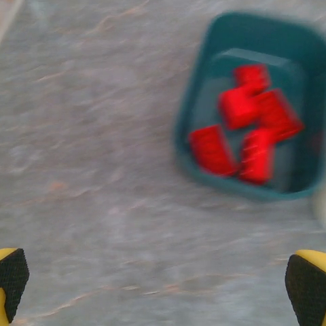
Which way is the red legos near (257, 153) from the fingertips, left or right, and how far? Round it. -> Right by 0.12 m.
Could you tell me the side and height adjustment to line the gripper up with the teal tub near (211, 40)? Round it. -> Right by 0.07 m / up by 0.06 m.
